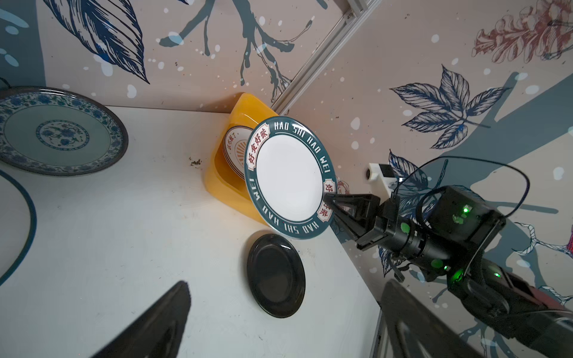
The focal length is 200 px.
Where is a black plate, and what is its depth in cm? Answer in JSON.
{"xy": [275, 270], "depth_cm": 42.2}
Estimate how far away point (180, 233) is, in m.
0.343
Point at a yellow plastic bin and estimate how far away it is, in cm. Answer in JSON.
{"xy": [225, 185], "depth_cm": 37.1}
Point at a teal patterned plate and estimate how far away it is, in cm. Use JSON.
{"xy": [62, 136], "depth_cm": 30.0}
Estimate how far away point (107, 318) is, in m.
0.241
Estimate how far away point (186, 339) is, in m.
0.277
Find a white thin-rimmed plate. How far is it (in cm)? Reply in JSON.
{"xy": [289, 172], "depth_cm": 32.2}
